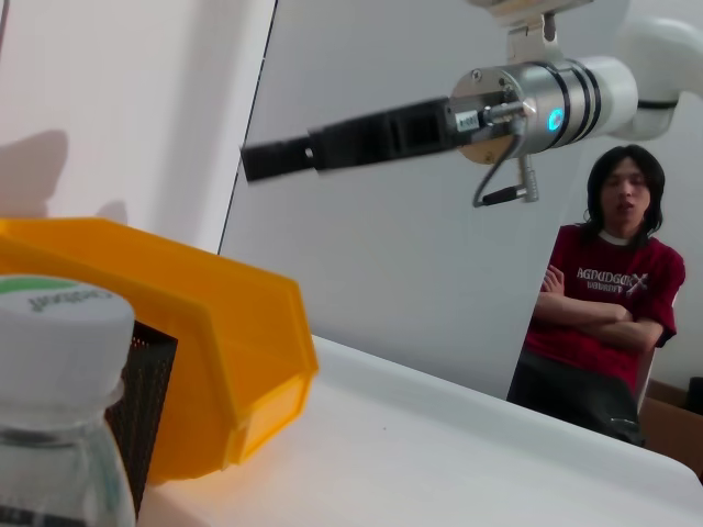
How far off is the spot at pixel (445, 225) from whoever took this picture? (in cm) Approximately 79.8cm.
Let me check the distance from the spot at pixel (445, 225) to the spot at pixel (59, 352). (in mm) Approximately 693mm.
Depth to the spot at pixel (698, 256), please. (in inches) Approximately 91.0in.
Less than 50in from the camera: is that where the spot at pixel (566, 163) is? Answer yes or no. Yes.
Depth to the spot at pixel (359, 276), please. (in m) Approximately 0.828m.
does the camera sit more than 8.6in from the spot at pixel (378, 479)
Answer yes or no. Yes.
